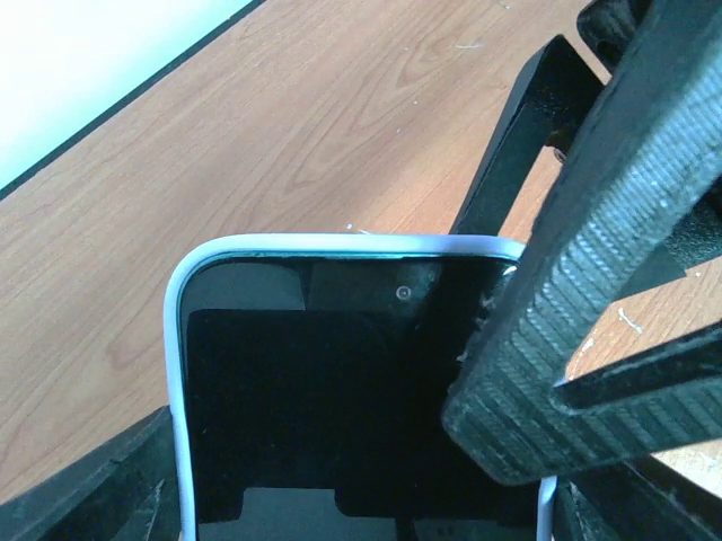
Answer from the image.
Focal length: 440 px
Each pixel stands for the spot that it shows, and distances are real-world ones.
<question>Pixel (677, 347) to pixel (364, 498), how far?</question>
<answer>59 millimeters</answer>
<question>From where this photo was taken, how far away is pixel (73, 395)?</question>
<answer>310 millimeters</answer>
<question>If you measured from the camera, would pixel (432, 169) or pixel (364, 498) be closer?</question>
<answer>pixel (364, 498)</answer>
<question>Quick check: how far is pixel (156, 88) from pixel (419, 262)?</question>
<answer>443 millimeters</answer>
